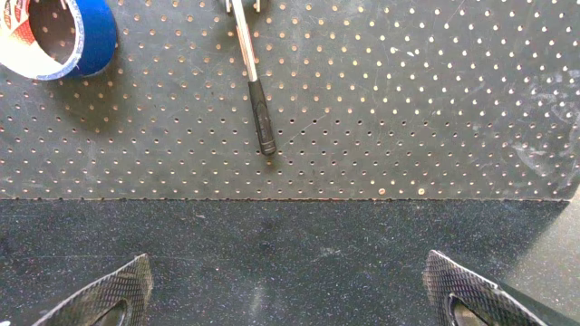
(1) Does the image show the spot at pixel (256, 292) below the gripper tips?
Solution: yes
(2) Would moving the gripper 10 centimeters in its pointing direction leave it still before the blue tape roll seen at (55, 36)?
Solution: yes
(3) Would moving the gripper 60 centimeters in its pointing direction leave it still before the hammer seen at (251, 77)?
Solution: no
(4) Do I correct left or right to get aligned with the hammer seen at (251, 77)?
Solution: left
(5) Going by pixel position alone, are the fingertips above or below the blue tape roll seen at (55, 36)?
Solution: below
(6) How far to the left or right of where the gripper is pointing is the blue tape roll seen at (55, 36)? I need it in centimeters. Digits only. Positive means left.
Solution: +24
